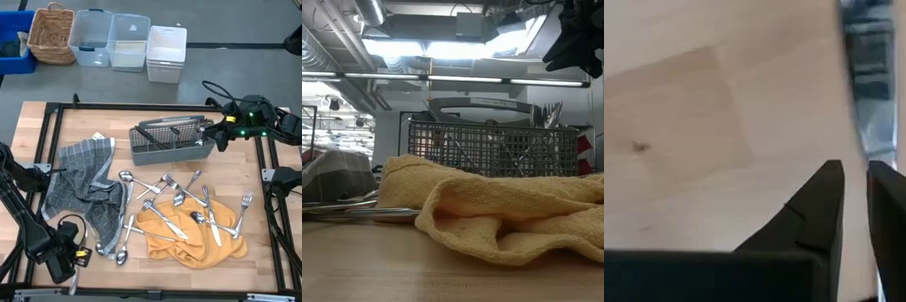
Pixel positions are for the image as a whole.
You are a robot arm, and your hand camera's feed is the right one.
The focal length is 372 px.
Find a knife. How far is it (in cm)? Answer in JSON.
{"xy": [862, 39], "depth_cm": 13.1}
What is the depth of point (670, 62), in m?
0.13
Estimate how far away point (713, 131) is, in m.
0.14
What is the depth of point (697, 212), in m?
0.15
